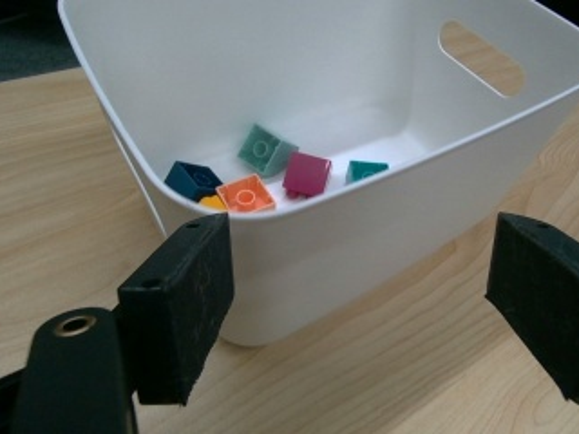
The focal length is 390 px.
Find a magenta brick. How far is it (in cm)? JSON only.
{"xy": [306, 172], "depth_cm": 29.7}
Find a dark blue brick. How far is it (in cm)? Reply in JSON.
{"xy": [192, 179], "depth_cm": 27.6}
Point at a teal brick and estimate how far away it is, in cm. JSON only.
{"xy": [266, 150], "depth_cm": 31.0}
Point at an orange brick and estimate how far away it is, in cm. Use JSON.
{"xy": [245, 194], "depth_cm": 27.8}
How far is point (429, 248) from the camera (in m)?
0.28
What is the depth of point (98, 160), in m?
0.32
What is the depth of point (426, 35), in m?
0.32
